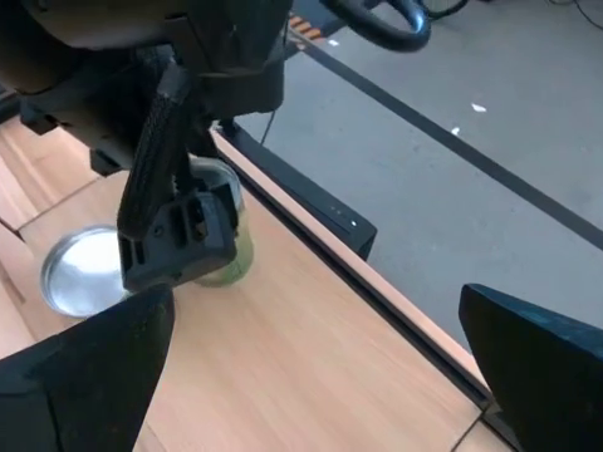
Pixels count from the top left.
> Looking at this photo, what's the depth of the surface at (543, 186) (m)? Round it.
The depth is 1.5 m.
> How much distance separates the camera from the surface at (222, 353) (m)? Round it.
Its depth is about 0.3 m.
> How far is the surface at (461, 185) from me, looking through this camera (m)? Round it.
Somewhere near 1.5 m.
